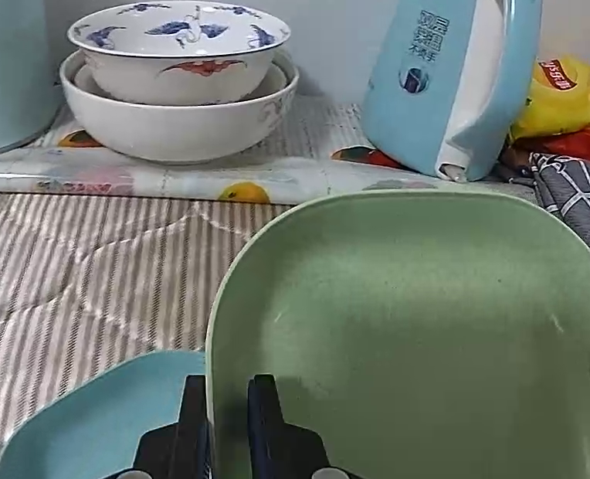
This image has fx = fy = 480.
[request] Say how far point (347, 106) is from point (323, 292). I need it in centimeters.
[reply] ~39.7 cm
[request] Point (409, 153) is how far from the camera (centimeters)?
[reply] ~41.6 cm
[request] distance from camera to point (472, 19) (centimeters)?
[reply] ~33.3 cm
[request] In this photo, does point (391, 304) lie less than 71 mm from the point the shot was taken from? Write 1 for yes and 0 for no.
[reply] 0
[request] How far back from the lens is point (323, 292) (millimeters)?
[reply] ~152 mm
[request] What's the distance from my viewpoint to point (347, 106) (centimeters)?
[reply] ~51.1 cm
